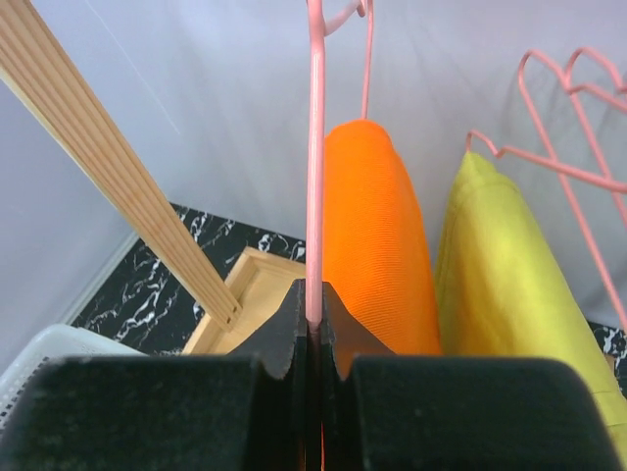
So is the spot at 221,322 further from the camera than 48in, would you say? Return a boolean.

false

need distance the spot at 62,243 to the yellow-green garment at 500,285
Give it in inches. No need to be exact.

31in

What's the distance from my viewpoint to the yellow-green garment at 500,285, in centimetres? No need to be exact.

26cm

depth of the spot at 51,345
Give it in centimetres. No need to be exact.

58cm

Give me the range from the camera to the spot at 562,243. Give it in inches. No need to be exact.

19in

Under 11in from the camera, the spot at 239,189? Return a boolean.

false

